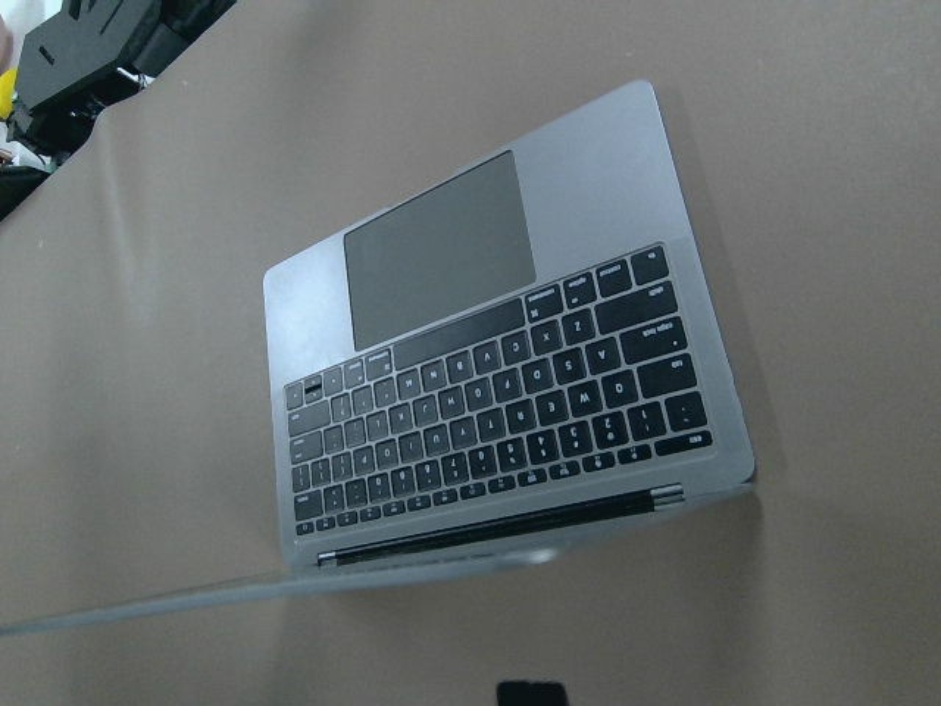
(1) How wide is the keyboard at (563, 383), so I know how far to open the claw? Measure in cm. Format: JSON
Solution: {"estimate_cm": 10.2}
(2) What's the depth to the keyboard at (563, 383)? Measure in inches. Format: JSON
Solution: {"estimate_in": 13.8}
